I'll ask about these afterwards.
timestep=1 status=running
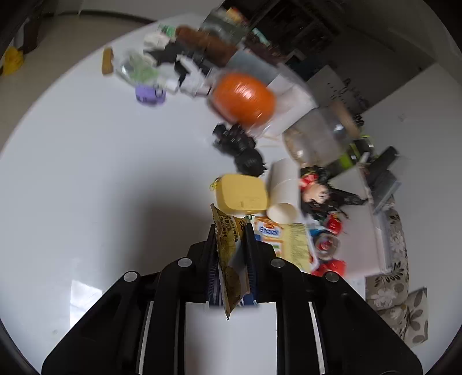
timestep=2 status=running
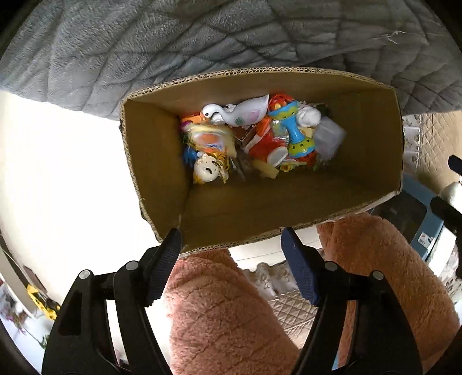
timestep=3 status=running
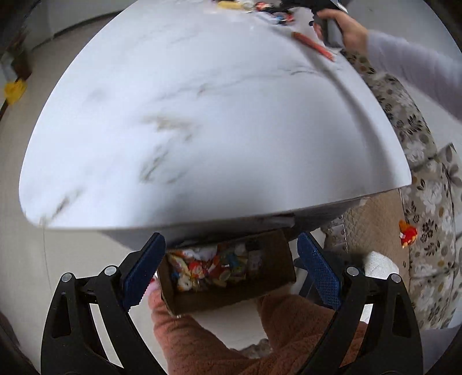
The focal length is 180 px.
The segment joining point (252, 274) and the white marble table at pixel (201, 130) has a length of 0.641 m.
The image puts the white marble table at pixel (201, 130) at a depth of 0.170 m.
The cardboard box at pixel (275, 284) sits 0.526 m from the camera.
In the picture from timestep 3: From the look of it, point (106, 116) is 0.145 m from the camera.
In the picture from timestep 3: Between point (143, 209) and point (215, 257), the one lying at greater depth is point (215, 257).
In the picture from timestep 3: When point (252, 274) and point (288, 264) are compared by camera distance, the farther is point (252, 274).
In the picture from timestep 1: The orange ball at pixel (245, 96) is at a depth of 0.231 m.
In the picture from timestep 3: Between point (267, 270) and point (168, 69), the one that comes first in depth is point (168, 69).
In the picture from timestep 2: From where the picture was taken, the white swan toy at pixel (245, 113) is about 0.320 m away.
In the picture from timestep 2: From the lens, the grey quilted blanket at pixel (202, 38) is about 0.115 m away.
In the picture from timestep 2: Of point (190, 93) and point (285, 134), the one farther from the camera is point (285, 134).
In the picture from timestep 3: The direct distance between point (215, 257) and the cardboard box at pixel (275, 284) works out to 0.242 m.
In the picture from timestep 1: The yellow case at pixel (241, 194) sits 0.209 m from the camera.
